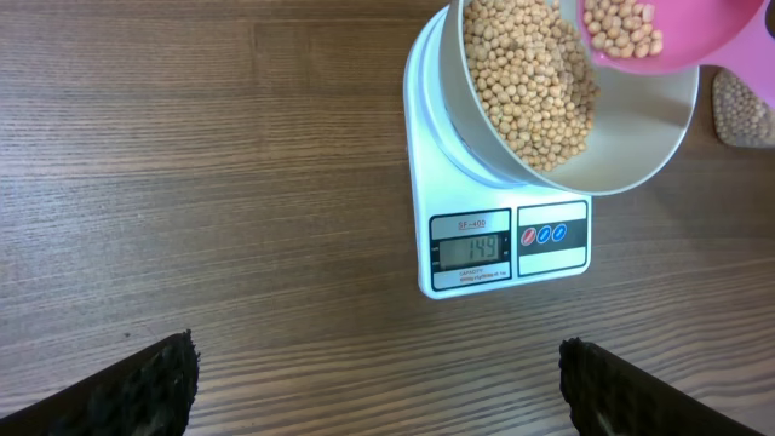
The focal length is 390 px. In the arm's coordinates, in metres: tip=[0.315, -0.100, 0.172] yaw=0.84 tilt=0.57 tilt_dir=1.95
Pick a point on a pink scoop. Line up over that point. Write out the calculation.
Pink scoop: at (715, 29)
Going straight down, the gripper lands at: (313, 278)
Error right in the image ≈ 0.163 m
Error up in the image ≈ 0.126 m
Image right, in the arm's axes = (cos(yaw), sin(yaw)) = (cos(0.84), sin(0.84)) = (0.667, 0.745)
Image up, in the arm's axes = (-sin(yaw), cos(yaw)) = (-0.745, 0.667)
Move = error right × image right + error up × image up = 0.163 × (0.667, 0.745) + 0.126 × (-0.745, 0.667) = (0.015, 0.205) m
Target = tip + move = (0.315, -0.100) + (0.015, 0.205) = (0.330, 0.105) m
Length of the move = √(0.015² + 0.205²) = 0.206 m
Lined up already (within 0.02 m)? 0.206 ≥ 0.02, so no
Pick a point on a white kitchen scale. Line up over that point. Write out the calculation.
White kitchen scale: at (504, 230)
Going straight down, the gripper lands at: (313, 278)
Error right in the image ≈ 0.138 m
Error up in the image ≈ 0.035 m
Image right, in the arm's axes = (cos(yaw), sin(yaw)) = (cos(0.84), sin(0.84)) = (0.667, 0.745)
Image up, in the arm's axes = (-sin(yaw), cos(yaw)) = (-0.745, 0.667)
Move = error right × image right + error up × image up = 0.138 × (0.667, 0.745) + 0.035 × (-0.745, 0.667) = (0.066, 0.126) m
Target = tip + move = (0.315, -0.100) + (0.066, 0.126) = (0.381, 0.026) m
Length of the move = √(0.066² + 0.126²) = 0.142 m
Lined up already (within 0.02 m)? 0.142 ≥ 0.02, so no
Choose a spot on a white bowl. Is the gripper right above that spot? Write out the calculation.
White bowl: at (644, 107)
Going straight down, the gripper lands at: (313, 278)
Error right in the image ≈ 0.210 m
Error up in the image ≈ 0.119 m
Image right, in the arm's axes = (cos(yaw), sin(yaw)) = (cos(0.84), sin(0.84)) = (0.667, 0.745)
Image up, in the arm's axes = (-sin(yaw), cos(yaw)) = (-0.745, 0.667)
Move = error right × image right + error up × image up = 0.210 × (0.667, 0.745) + 0.119 × (-0.745, 0.667) = (0.051, 0.236) m
Target = tip + move = (0.315, -0.100) + (0.051, 0.236) = (0.366, 0.136) m
Length of the move = √(0.051² + 0.236²) = 0.241 m
Lined up (within 0.02 m)? 0.241 ≥ 0.02, so no
